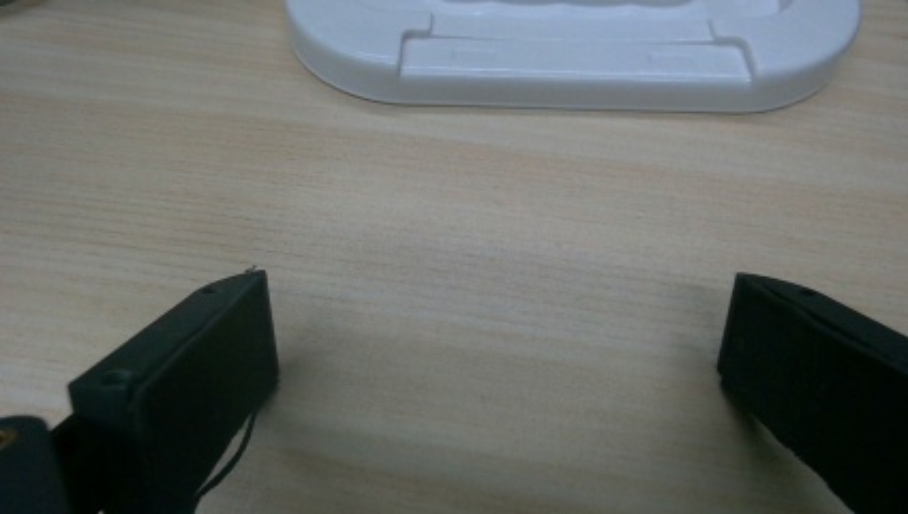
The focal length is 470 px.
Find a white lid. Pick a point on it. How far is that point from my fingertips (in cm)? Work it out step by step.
Where the fingertips would meet: pixel (490, 283), depth: about 11.2 cm
White lid: pixel (735, 56), depth: about 12.5 cm
Forward = object depth - fingertip depth = 12.5 - 11.2 = 1.3 cm
Right of the fingertips: about 6.7 cm
Down from the fingertips: about -6.1 cm
Distance = sqrt(forward^2 + right^2 + down^2) = sqrt(1.3^2 + 6.7^2 + (-6.1)^2) = 9.2 cm
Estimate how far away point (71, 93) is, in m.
0.135
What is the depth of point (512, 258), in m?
0.110
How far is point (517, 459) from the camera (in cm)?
8.9
